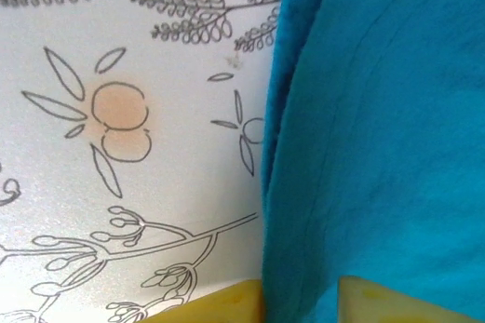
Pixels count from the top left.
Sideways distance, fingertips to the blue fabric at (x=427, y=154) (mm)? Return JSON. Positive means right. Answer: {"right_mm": 35}
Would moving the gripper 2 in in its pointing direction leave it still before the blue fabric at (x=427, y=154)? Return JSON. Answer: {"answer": false}
